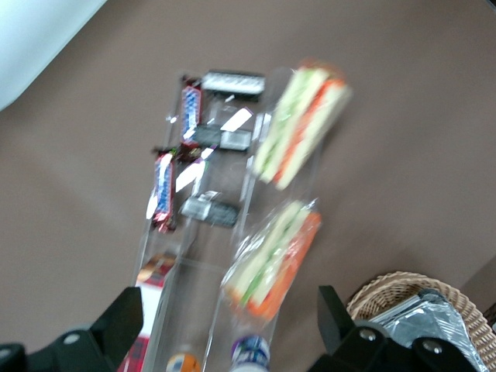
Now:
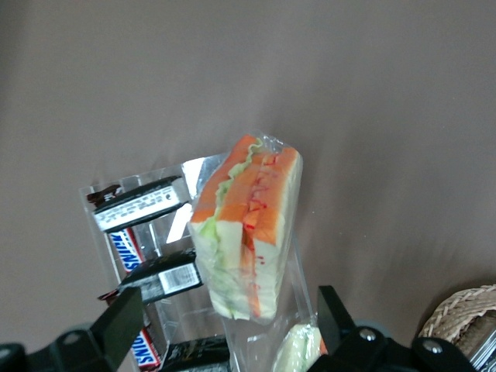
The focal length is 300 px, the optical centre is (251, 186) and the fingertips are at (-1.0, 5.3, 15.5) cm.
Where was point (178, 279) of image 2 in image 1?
[236, 139]
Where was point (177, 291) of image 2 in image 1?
[228, 149]
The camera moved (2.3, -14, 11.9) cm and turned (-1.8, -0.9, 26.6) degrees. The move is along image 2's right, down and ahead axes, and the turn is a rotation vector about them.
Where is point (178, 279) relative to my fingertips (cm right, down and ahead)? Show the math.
In image 1: (236, 139)
Lens distortion: small
Without the rotation = (236, 139) rotated by (1.8, 0.9, -26.6) degrees = (219, 140)
Parallax in y = 140 - 279 = -139 px
Pixels from centre = 140 - 186 = -46 px
Depth = (focal length * move down - pixels from centre * move ahead) / parallax = (300 * (-14) - (-46) * 11.9) / (-139) = (-4200 - (-547.4)) / (-139) = -3652.6 / (-139) = 26.3 cm
Right of the camera = (x - centre x) * depth / focal length = (178 - 251) * 26.3 / 300 = -6.4 cm
Down from the camera = (y - centre y) * depth / focal length = (279 - 186) * 26.3 / 300 = 8.2 cm
From the fingertips = (right, down, depth) - fingertips = (-6.4, 8.2, 26.3) - (-1.0, 5.3, 15.5) = (-5.4, 2.9, 10.8) cm
If I closed now, would that point be between the fingertips? no
